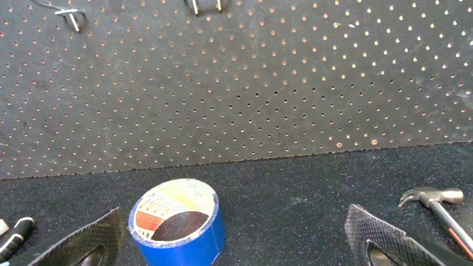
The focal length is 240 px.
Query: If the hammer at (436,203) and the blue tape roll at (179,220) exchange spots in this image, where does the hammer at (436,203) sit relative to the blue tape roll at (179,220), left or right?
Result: left
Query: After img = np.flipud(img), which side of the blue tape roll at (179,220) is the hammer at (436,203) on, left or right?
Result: right
